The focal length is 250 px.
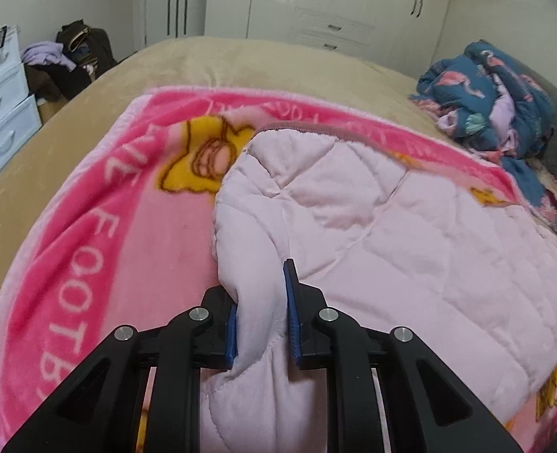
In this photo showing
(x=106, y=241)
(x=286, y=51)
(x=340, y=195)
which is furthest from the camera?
(x=286, y=51)

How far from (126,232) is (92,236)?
0.041m

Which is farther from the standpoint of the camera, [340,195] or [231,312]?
[340,195]

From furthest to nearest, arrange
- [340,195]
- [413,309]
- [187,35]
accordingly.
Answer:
1. [187,35]
2. [340,195]
3. [413,309]

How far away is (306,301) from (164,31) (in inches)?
126.73

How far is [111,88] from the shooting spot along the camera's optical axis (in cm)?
46.5

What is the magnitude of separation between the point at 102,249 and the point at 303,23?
239.2 cm

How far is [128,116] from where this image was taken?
0.348m

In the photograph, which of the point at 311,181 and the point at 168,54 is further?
the point at 168,54

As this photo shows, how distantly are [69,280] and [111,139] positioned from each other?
23.8 cm

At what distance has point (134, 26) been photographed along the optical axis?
5.818 ft

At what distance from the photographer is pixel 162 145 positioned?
11.31 inches

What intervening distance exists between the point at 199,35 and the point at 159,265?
2.976 metres

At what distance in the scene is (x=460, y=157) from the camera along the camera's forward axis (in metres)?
0.524

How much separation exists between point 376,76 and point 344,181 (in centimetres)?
113.7

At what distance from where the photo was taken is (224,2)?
56.10 inches

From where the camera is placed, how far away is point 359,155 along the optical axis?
207mm

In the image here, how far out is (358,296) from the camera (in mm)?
152

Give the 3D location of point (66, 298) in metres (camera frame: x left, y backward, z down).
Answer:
(0.199, -0.161, 0.074)

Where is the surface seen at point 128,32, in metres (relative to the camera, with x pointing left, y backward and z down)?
(1.672, -1.730, -2.168)

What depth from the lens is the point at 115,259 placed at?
0.666ft

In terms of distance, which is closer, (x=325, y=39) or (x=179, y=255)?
(x=179, y=255)

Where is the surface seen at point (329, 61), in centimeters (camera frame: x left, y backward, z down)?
(-25.9, -96.0, -77.5)
